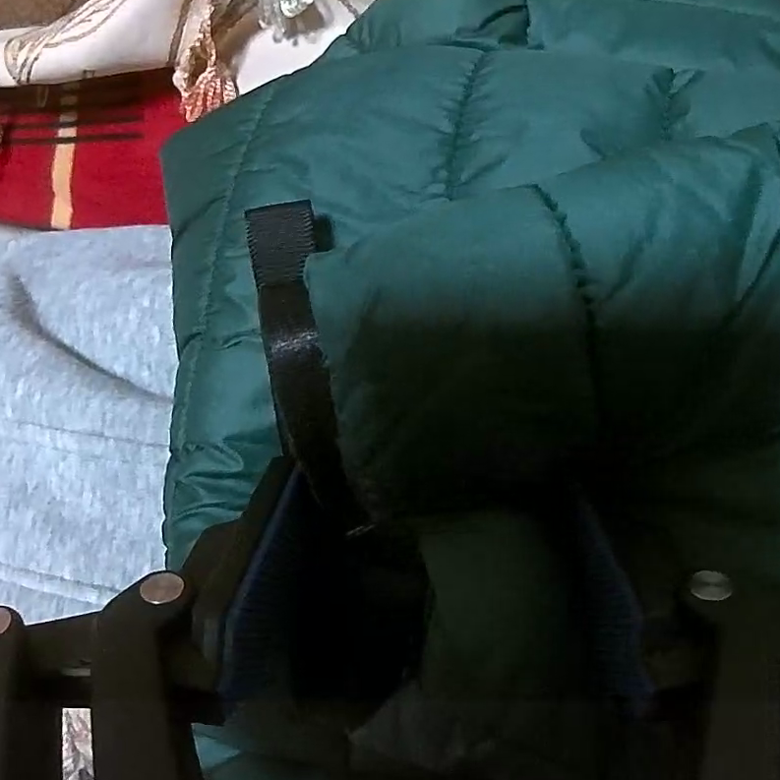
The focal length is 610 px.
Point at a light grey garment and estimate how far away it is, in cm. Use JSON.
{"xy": [9, 455], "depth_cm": 14.6}
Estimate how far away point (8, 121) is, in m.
0.241
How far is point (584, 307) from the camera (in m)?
0.086
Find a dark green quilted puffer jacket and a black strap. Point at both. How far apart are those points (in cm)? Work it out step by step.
Dark green quilted puffer jacket: pixel (643, 252), depth ≈ 8.6 cm
Black strap: pixel (277, 229), depth ≈ 10.3 cm
Gap in the image plane ≈ 5.9 cm
Depth gap = 10.3 - 8.6 = 1.7 cm
Total distance = √(gap in the image plane² + depth gap²) = √(5.9² + 1.7²) = 6.1 cm
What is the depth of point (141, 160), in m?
0.236
